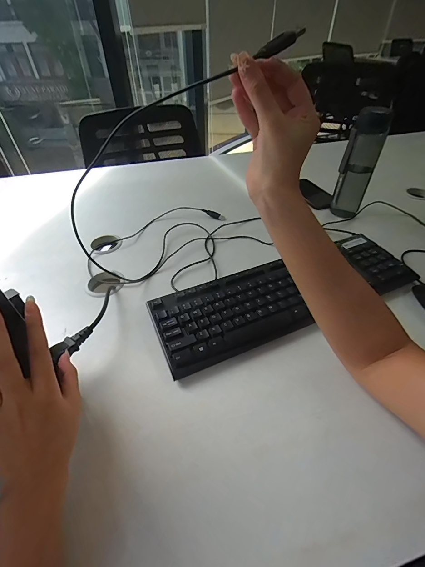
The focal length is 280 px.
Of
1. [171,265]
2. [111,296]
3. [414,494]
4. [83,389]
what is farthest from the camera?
[171,265]

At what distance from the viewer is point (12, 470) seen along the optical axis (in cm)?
23.0

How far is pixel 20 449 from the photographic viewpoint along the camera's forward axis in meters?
0.229

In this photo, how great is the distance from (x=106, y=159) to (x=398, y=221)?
3.385ft

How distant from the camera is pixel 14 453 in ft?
0.756

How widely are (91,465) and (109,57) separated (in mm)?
2031

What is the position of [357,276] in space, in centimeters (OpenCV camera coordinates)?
(15.7, -0.7, 29.8)

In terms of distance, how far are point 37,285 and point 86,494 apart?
0.369 meters

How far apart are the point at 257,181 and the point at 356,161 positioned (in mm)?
464

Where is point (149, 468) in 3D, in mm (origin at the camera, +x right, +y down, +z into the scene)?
(-66, 194, 289)

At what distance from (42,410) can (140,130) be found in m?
1.075

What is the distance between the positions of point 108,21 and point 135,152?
0.989m

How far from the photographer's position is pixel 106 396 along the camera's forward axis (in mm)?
347

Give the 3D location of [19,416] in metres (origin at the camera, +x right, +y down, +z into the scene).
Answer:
(-0.158, 0.108, 0.225)

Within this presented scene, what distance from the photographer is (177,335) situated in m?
0.383

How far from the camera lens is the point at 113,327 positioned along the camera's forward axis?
0.425m

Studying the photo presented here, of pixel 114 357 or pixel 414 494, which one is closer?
pixel 414 494

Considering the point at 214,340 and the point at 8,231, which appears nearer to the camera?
the point at 214,340

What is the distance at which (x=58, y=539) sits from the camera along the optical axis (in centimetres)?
22.9

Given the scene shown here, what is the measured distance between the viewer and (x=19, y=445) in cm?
22.8

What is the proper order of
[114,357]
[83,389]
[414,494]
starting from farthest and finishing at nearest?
[114,357]
[83,389]
[414,494]

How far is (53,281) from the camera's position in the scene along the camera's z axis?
51.2 cm

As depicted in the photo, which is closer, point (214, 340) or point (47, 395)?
point (47, 395)
